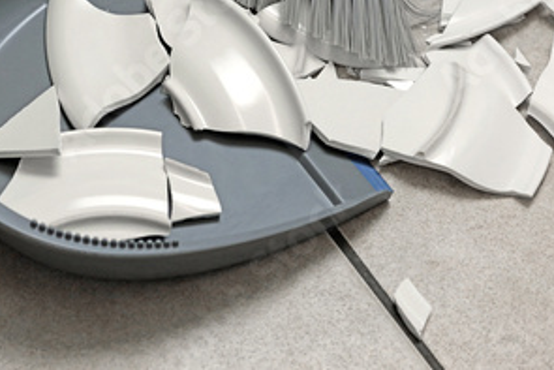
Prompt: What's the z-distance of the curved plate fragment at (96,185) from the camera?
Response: 69.9 cm

